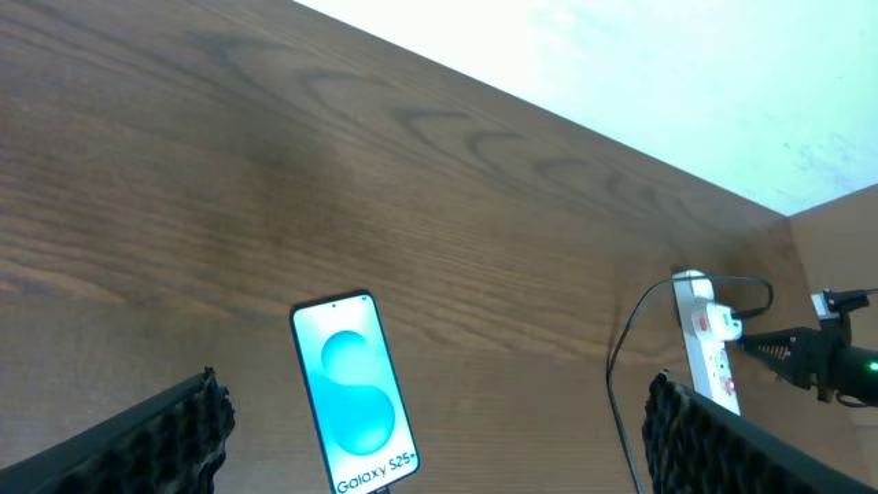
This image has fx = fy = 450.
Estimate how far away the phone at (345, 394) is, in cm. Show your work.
Real span ≈ 7.4 cm
Edges: (311, 404), (397, 380)
Apparent span = sqrt((397 - 311)^2 + (404 - 380)^2) = 89 px
Distance = focal length * real span / apparent span = 450 * 7.4 / 89 = 37.4 cm
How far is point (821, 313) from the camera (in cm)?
56.3
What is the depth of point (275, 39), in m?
0.46
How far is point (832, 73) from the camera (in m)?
0.58
